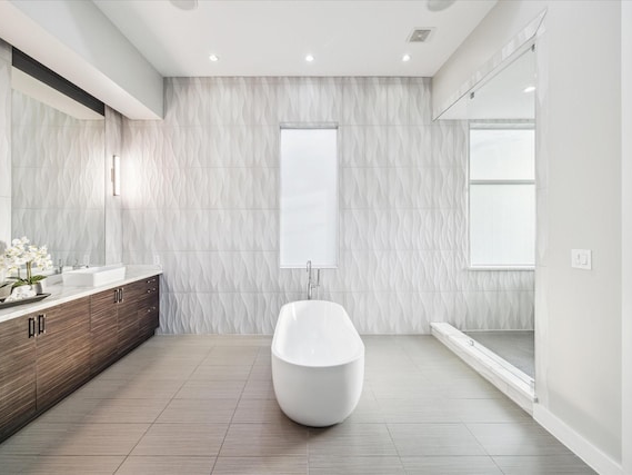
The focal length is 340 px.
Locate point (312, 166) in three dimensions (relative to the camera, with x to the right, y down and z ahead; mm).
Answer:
(-49, -936, 4422)

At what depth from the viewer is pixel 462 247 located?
434cm

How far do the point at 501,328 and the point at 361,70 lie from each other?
3668 millimetres

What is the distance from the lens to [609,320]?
1.89 m

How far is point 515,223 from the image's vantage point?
460 centimetres

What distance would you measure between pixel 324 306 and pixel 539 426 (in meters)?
2.17

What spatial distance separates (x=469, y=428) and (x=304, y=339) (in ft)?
5.98

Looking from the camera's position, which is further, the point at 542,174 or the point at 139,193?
the point at 139,193

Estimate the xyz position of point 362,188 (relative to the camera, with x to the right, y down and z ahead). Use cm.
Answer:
(59, -63, 431)

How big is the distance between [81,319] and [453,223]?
415cm

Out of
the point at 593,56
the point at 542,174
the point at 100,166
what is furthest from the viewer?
the point at 100,166

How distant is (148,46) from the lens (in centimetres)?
345

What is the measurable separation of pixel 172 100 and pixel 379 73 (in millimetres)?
2606

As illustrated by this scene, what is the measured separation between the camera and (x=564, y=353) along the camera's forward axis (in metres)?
2.21

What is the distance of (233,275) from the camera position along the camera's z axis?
167 inches

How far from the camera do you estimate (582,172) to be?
6.72 ft

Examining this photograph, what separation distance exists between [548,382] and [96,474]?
290 cm

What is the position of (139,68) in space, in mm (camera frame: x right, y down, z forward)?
(-1917, -1831, 3589)

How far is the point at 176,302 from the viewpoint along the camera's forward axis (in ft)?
13.9

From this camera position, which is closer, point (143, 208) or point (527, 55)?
point (527, 55)

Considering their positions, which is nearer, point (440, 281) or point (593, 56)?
point (593, 56)

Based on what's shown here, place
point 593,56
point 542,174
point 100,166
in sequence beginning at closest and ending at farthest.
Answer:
point 593,56 → point 542,174 → point 100,166

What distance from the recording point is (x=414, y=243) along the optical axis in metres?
4.33
